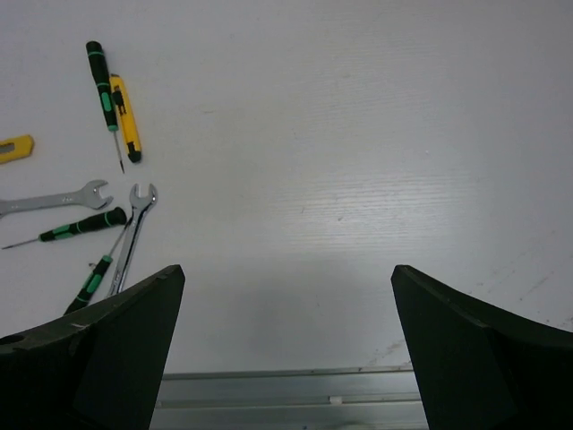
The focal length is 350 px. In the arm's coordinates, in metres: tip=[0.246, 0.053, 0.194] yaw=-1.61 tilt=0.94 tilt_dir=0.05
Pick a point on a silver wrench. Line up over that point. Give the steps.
Silver wrench: pixel (141, 205)
Where the gripper would land: (312, 260)
Gap right in the picture: about -0.180 m
Gap up in the picture: about 0.059 m
Picture right, in the arm's axes = (cos(yaw), sin(yaw)) = (cos(-1.61), sin(-1.61)) = (-0.039, -0.999)
Picture up, in the arm's axes = (-sin(yaw), cos(yaw)) = (0.999, -0.039)
Move = gap right * picture right + gap up * picture up = -0.180 * (-0.039, -0.999) + 0.059 * (0.999, -0.039) = (0.066, 0.178) m
Target = tip + move = (0.246, 0.053) + (0.066, 0.178) = (0.312, 0.231) m
Length of the move = sqrt(0.066^2 + 0.178^2) = 0.190 m
Lined up already (within 0.02 m)? 0.190 >= 0.02, so no
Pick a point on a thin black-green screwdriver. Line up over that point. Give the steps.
Thin black-green screwdriver: pixel (98, 64)
Where the gripper would land: (312, 260)
Gap right in the picture: about -0.231 m
Gap up in the picture: about 0.214 m
Picture right, in the arm's axes = (cos(yaw), sin(yaw)) = (cos(-1.61), sin(-1.61)) = (-0.039, -0.999)
Picture up, in the arm's axes = (-sin(yaw), cos(yaw)) = (0.999, -0.039)
Move = gap right * picture right + gap up * picture up = -0.231 * (-0.039, -0.999) + 0.214 * (0.999, -0.039) = (0.223, 0.222) m
Target = tip + move = (0.246, 0.053) + (0.223, 0.222) = (0.469, 0.275) m
Length of the move = sqrt(0.223^2 + 0.222^2) = 0.315 m
Lined up already (within 0.02 m)? 0.315 >= 0.02, so no
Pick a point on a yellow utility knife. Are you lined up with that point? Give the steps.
Yellow utility knife: pixel (120, 98)
Where the gripper would land: (312, 260)
Gap right in the picture: about -0.207 m
Gap up in the picture: about 0.177 m
Picture right, in the arm's axes = (cos(yaw), sin(yaw)) = (cos(-1.61), sin(-1.61)) = (-0.039, -0.999)
Picture up, in the arm's axes = (-sin(yaw), cos(yaw)) = (0.999, -0.039)
Move = gap right * picture right + gap up * picture up = -0.207 * (-0.039, -0.999) + 0.177 * (0.999, -0.039) = (0.185, 0.200) m
Target = tip + move = (0.246, 0.053) + (0.185, 0.200) = (0.431, 0.253) m
Length of the move = sqrt(0.185^2 + 0.200^2) = 0.272 m
Lined up (within 0.02 m)? 0.272 >= 0.02, so no
